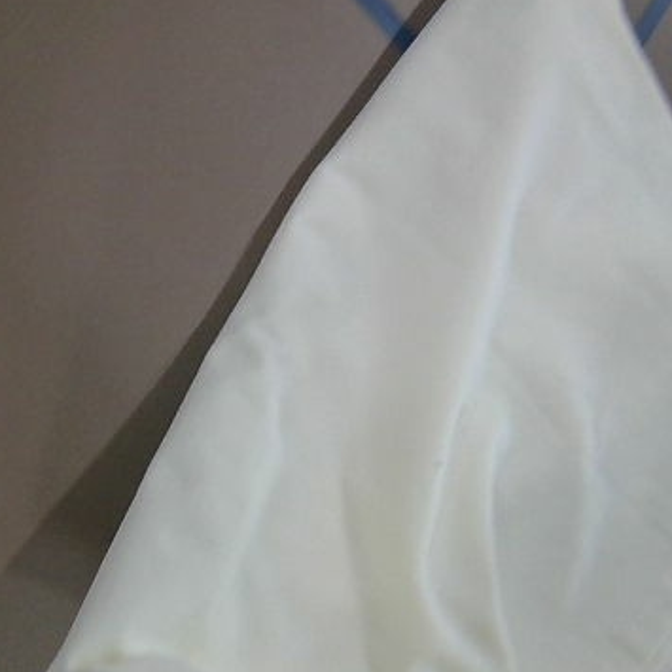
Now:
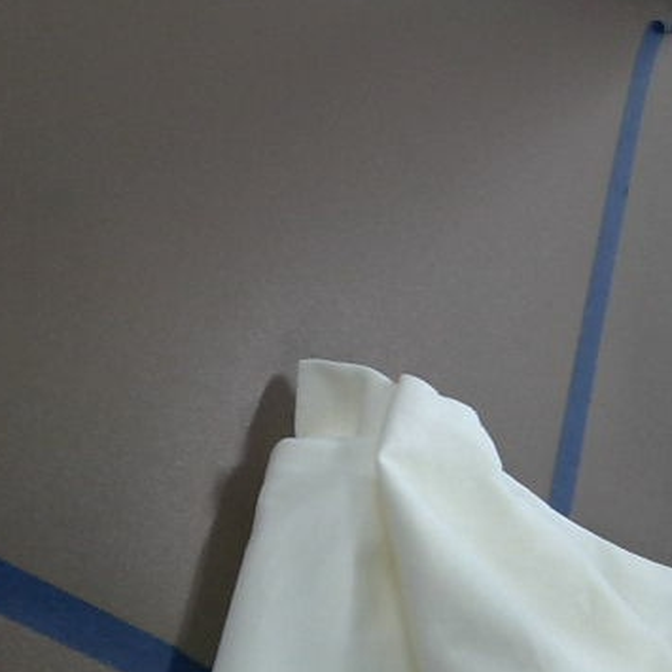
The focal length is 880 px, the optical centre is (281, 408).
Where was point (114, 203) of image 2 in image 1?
out of view
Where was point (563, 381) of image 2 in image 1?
out of view
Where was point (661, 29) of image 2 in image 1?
out of view
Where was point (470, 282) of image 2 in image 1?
out of view
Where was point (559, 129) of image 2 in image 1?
out of view
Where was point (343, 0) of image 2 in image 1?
out of view
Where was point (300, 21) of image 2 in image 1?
out of view
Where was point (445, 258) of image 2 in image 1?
out of view
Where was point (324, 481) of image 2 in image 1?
out of view
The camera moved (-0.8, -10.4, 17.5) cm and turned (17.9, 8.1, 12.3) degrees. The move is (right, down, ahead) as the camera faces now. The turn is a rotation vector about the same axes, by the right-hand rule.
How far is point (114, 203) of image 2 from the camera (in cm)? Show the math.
In image 1: out of view, so can't triangulate
Depth by eye ~ 22.6 cm
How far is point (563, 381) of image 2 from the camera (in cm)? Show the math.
In image 1: out of view, so can't triangulate
Depth by eye ~ 29.5 cm
